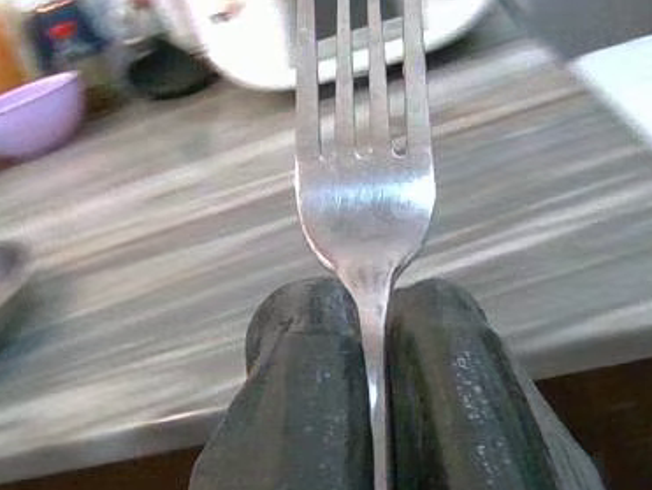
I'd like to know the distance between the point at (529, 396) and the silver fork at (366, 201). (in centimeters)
About 5.0cm.
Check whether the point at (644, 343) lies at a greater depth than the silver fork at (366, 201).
Yes.
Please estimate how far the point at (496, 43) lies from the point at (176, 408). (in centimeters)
About 45.6cm.
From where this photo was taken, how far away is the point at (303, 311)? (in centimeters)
About 8.8cm.
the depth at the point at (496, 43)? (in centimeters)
About 61.3cm.
